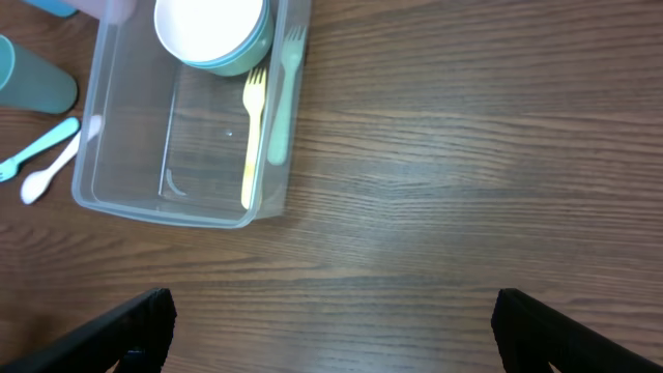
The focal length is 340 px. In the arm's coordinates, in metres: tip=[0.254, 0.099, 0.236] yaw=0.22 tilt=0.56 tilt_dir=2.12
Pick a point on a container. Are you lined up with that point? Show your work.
Container: pixel (160, 172)
Going straight down, the gripper lands at: (378, 244)
Offset right in the image ~ -0.259 m
Offset up in the image ~ 0.078 m
Image right, in the arm's axes = (cos(yaw), sin(yaw)) = (cos(0.22), sin(0.22)) = (0.976, 0.218)
Image up, in the arm's axes = (-sin(yaw), cos(yaw)) = (-0.218, 0.976)
Move = offset right * image right + offset up * image up = -0.259 * (0.976, 0.218) + 0.078 * (-0.218, 0.976) = (-0.270, 0.020) m
Target = tip + move = (0.254, 0.099) + (-0.270, 0.020) = (-0.016, 0.119) m
Distance to move = sqrt((-0.270)**2 + 0.020**2) = 0.271 m
Lined up (within 0.02 m)? 0.271 >= 0.02, so no
